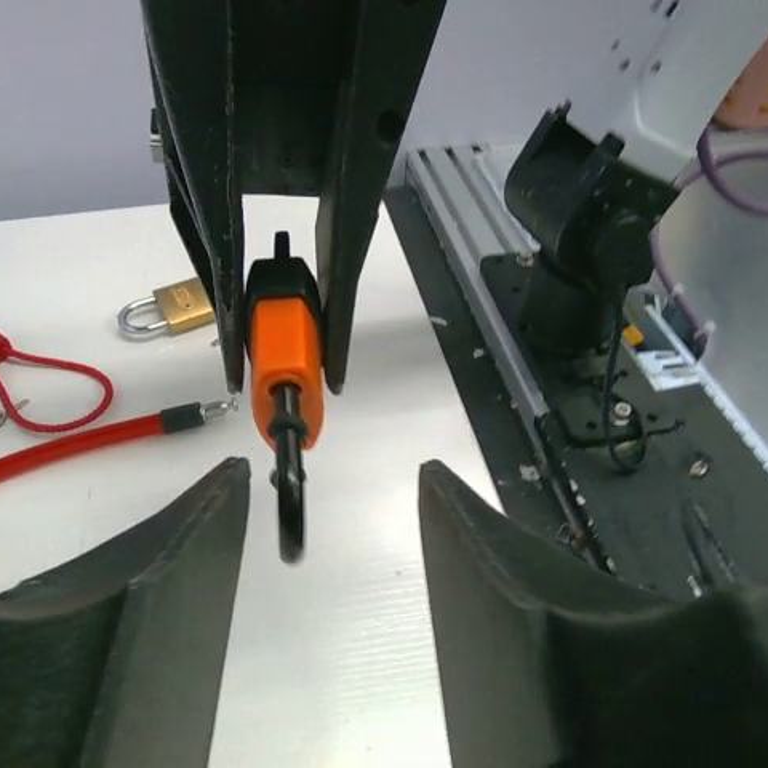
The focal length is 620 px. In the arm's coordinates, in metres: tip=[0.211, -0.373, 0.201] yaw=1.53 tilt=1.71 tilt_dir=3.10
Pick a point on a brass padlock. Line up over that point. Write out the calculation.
Brass padlock: pixel (184, 308)
Where the gripper would land: (350, 741)
Error right in the picture ≈ -0.122 m
Error up in the picture ≈ 0.291 m
Picture right, in the arm's axes = (cos(yaw), sin(yaw)) = (cos(1.53), sin(1.53)) = (0.041, 0.999)
Picture up, in the arm's axes = (-sin(yaw), cos(yaw)) = (-0.999, 0.041)
Move = error right × picture right + error up × picture up = -0.122 × (0.041, 0.999) + 0.291 × (-0.999, 0.041) = (-0.296, -0.110) m
New position = tip + move = (0.211, -0.373) + (-0.296, -0.110) = (-0.085, -0.483) m
Distance to move = √((-0.296)² + (-0.110)²) = 0.316 m
Lined up before moving (within 0.02 m)? 0.316 ≥ 0.02, so no
